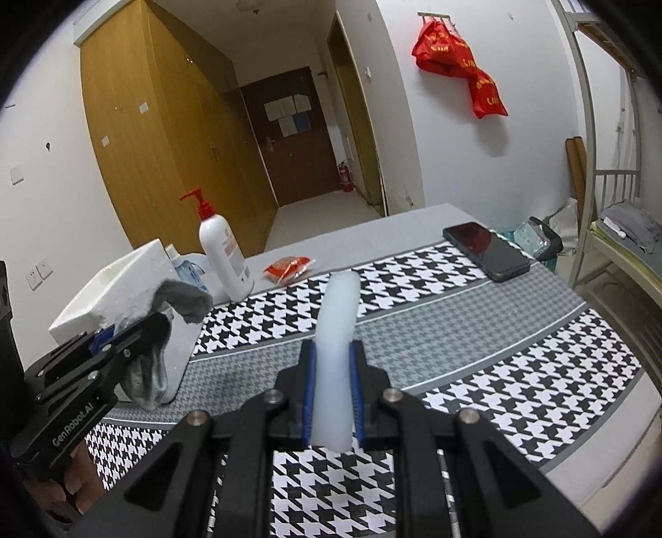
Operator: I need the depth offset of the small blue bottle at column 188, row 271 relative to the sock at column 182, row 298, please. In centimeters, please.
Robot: by 23.7 centimetres
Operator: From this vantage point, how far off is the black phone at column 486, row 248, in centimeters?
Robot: The black phone at column 486, row 248 sits about 33.3 centimetres away.
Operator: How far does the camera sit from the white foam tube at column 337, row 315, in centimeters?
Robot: The camera is 13.9 centimetres from the white foam tube at column 337, row 315.
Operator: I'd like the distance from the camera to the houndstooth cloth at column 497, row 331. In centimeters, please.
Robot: 22.9 centimetres or so.
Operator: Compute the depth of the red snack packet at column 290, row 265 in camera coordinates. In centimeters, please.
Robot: I'd estimate 41.0 centimetres.
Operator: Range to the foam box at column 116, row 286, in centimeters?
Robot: The foam box at column 116, row 286 sits about 21.0 centimetres away.
